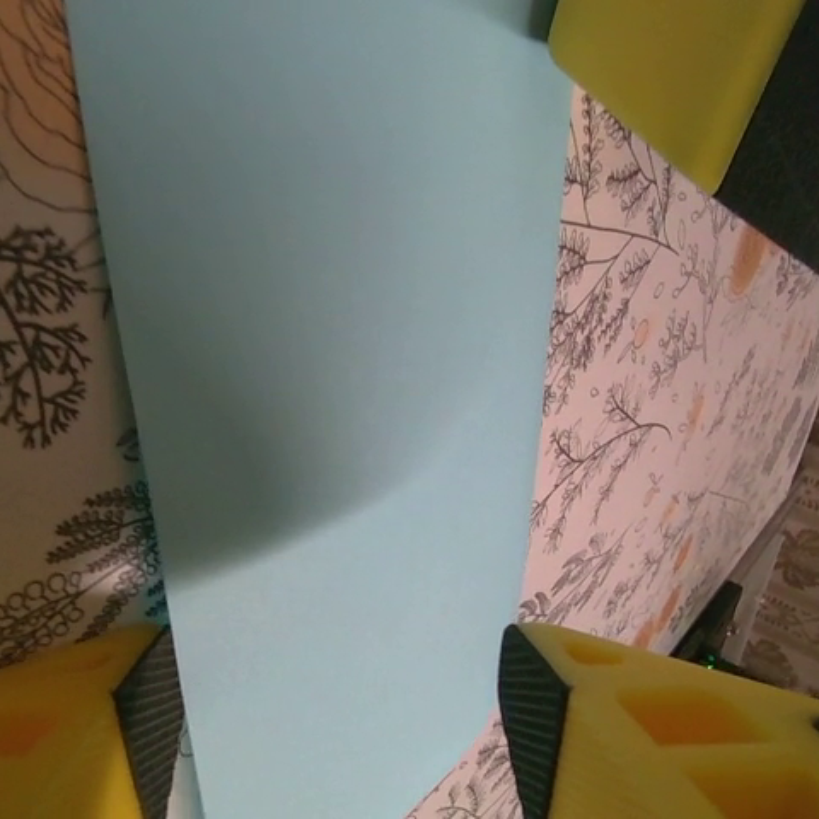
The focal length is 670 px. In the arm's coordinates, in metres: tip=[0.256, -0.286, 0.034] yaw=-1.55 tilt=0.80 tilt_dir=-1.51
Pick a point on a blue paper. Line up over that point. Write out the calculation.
Blue paper: pixel (326, 174)
Spot straight below the gripper: (253, 592)
Offset right in the image ≈ 0.016 m
Offset up in the image ≈ 0.063 m
Image right, in the arm's axes = (cos(yaw), sin(yaw)) = (cos(-1.55), sin(-1.55)) = (0.021, -1.000)
Image up, in the arm's axes = (-sin(yaw), cos(yaw)) = (1.000, 0.021)
Move = offset right · image right + offset up · image up = 0.016 · (0.021, -1.000) + 0.063 · (1.000, 0.021) = (0.063, -0.015) m
Target = tip + move = (0.256, -0.286) + (0.063, -0.015) = (0.319, -0.301) m
Distance to move = √(0.063² + (-0.015)²) = 0.065 m
Already lined up (within 0.02 m)? 0.065 ≥ 0.02, so no
